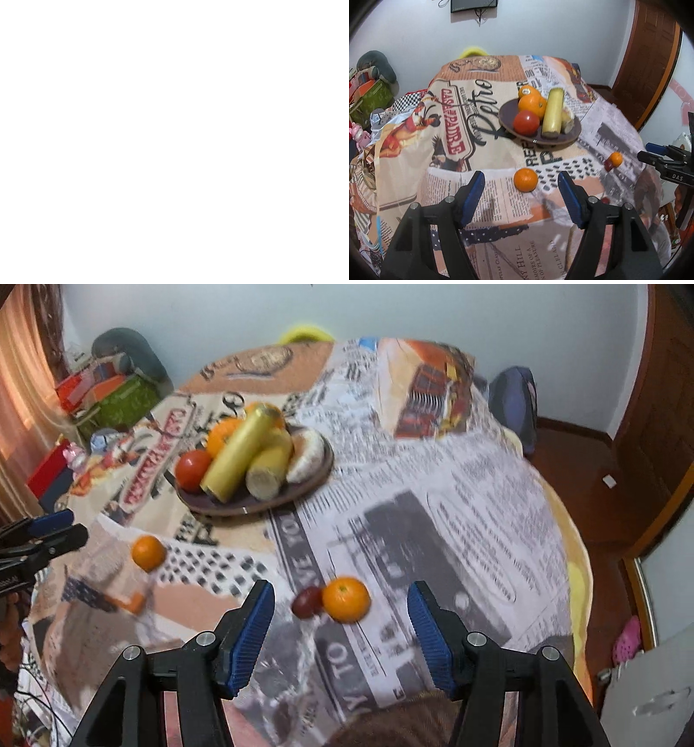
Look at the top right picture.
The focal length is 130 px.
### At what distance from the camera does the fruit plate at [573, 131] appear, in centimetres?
approximately 27.7 centimeters

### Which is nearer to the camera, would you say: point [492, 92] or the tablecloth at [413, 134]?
the tablecloth at [413, 134]

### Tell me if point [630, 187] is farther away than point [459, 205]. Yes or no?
yes

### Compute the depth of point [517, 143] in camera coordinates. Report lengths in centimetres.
approximately 26.3 centimeters

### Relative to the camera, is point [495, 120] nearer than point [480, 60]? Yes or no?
yes

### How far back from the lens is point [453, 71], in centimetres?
approximately 39.7 centimeters

